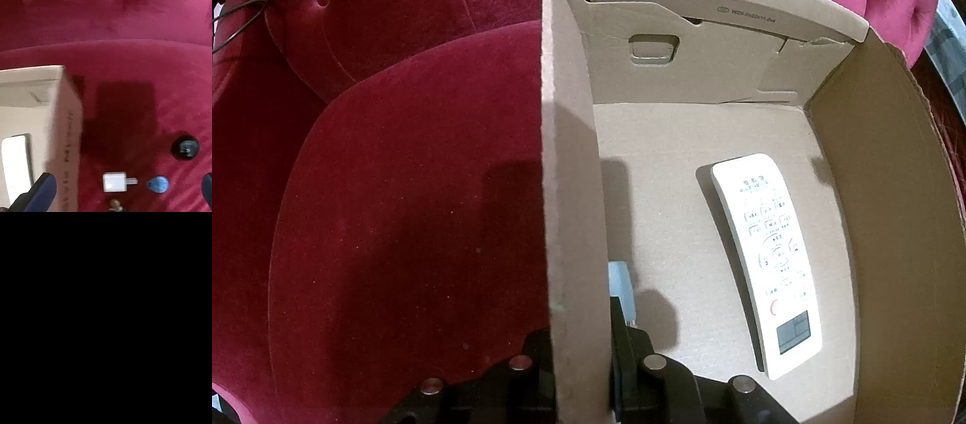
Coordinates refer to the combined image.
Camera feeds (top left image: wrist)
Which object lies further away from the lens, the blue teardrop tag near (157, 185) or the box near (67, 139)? The more distant is the blue teardrop tag.
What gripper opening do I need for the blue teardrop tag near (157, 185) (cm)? Around 3.2 centimetres, I'd say.
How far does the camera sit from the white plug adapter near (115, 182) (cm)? Roughly 22.5 centimetres.
